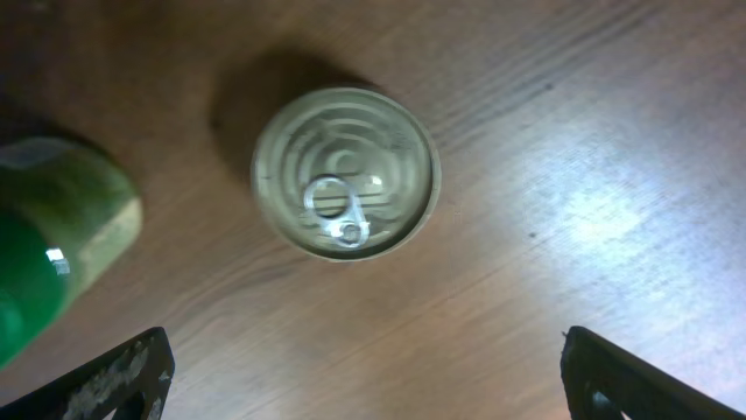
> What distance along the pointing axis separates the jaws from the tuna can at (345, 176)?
Approximately 7.9 cm
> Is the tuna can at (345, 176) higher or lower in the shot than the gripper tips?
Higher
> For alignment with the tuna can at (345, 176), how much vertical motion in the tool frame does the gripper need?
Up by 1.7 cm
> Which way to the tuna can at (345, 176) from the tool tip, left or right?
Left
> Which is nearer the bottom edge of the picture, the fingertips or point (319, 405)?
Point (319, 405)
